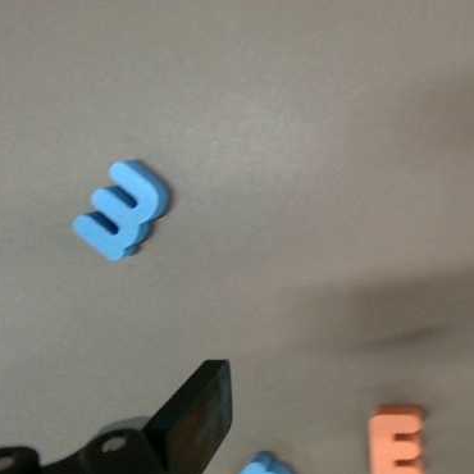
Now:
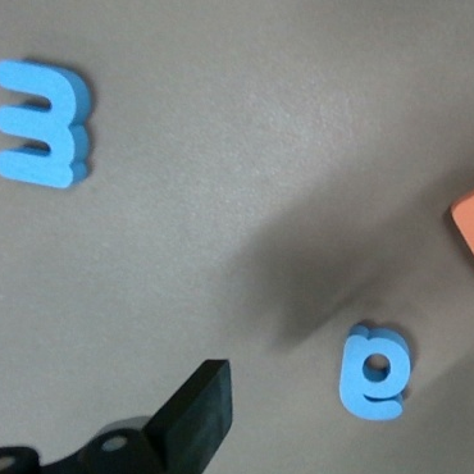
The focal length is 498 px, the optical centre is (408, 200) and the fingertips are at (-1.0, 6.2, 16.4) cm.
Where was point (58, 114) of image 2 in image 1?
[137, 212]
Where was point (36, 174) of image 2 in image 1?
[97, 241]
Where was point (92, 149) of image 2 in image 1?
[147, 238]
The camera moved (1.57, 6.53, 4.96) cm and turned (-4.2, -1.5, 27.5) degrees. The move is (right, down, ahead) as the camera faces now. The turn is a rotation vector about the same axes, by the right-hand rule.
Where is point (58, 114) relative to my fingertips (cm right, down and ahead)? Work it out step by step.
Match in image 1: (137, 212)
Lens distortion: small
Corrected for the turn = (137, 212) rotated by (4.2, 1.5, -27.5) degrees = (182, 295)
Shift in y = 295 - 114 = 181 px
Pixels from centre = 295 - 200 = 95 px
Depth = (focal length * move down - pixels from centre * move ahead) / shift = (498 * 6.53 - 95 * 4.96) / 181 = (3251.94 - 471.2) / 181 = 2780.74 / 181 = 15.4 cm
Right of the camera ~ -11.0 cm
Down from the camera ~ -2.7 cm
From the fingertips = (right, down, depth) - fingertips = (-11.0, -2.7, 15.4) - (-1.0, 6.2, 16.4) = (-10.0, -8.9, -1.0) cm
Would closing now pinch that exact spot? no
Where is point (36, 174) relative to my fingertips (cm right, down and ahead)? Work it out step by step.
Match in image 1: (97, 241)
Lens distortion: small
Corrected for the turn = (97, 241) rotated by (4.2, 1.5, -27.5) degrees = (162, 337)
Shift in y = 337 - 174 = 163 px
Pixels from centre = 337 - 200 = 137 px
Depth = (focal length * move down - pixels from centre * move ahead) / shift = (498 * 6.53 - 137 * 4.96) / 163 = (3251.94 - 679.52) / 163 = 2572.42 / 163 = 15.8 cm
Right of the camera ~ -12.0 cm
Down from the camera ~ -0.8 cm
From the fingertips = (right, down, depth) - fingertips = (-12.0, -0.8, 15.8) - (-1.0, 6.2, 16.4) = (-11.0, -7.0, -0.6) cm
Would closing now pinch that exact spot? no
